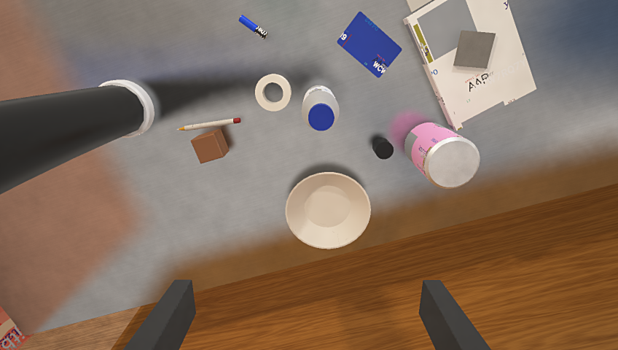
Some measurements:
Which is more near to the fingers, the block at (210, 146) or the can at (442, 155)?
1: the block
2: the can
2: the can

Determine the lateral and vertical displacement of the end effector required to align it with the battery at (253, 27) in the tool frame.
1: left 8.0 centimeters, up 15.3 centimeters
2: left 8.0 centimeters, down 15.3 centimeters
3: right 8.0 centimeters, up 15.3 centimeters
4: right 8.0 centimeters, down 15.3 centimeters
1: left 8.0 centimeters, up 15.3 centimeters

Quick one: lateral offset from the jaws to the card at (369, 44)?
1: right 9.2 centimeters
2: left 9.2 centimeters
1: right 9.2 centimeters

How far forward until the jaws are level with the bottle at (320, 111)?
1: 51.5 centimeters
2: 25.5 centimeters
2: 25.5 centimeters

